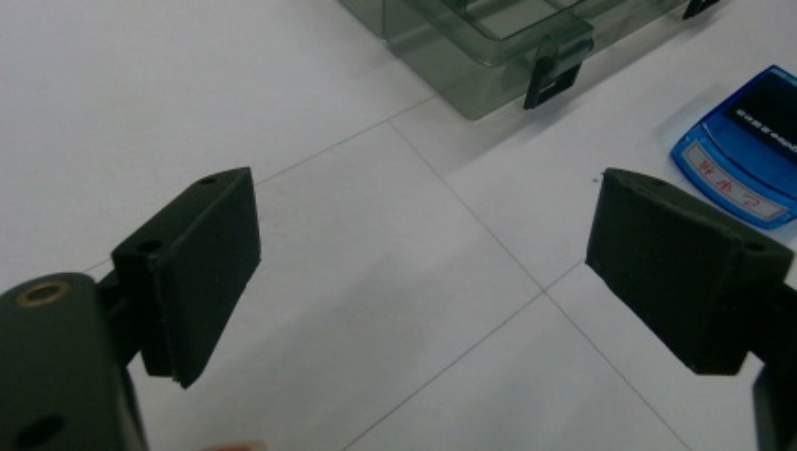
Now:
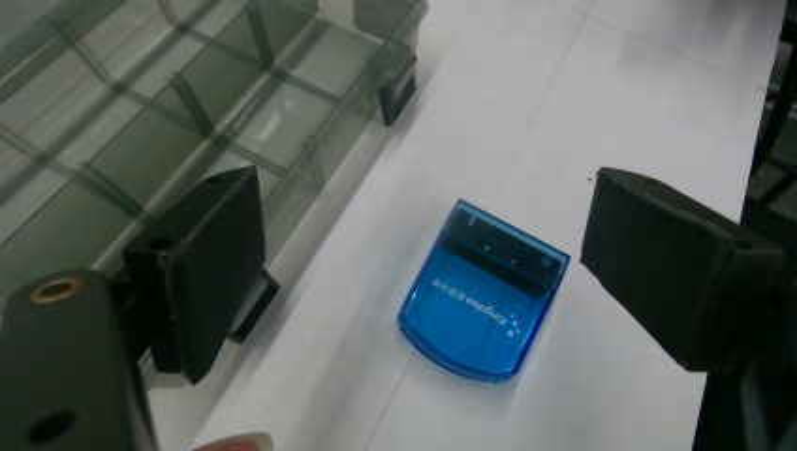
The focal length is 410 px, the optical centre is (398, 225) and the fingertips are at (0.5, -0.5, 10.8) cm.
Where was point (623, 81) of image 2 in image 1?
out of view
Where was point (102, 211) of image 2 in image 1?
out of view
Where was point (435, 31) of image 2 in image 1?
out of view
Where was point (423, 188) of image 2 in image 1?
[707, 72]
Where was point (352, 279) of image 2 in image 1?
[630, 109]
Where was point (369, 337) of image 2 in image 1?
[639, 154]
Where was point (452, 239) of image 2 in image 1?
[758, 91]
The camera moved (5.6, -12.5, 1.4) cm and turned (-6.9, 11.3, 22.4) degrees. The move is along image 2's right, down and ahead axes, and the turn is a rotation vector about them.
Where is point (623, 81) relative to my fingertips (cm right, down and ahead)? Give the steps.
Same point in image 1: out of view, so can't triangulate
Depth by eye ~ 22.7 cm
Right of the camera ~ 12.6 cm
Down from the camera ~ -8.1 cm
Offset = (right, down, depth) - fingertips = (12.6, -8.1, 22.7) - (0.5, -0.5, 10.8) = (12.1, -7.6, 11.9) cm
Between the fingers? no
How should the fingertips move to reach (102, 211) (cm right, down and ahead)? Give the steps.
Same point in image 1: out of view, so can't triangulate
Depth by eye ~ 15.9 cm
Right of the camera = (x - centre x) * depth / focal length = (102 - 398) * 15.9 / 410 = -11.5 cm
Down from the camera = (y - centre y) * depth / focal length = (211 - 225) * 15.9 / 410 = -0.5 cm
Offset = (right, down, depth) - fingertips = (-11.5, -0.5, 15.9) - (0.5, -0.5, 10.8) = (-12.0, 0.0, 5.1) cm
Between the fingers? no
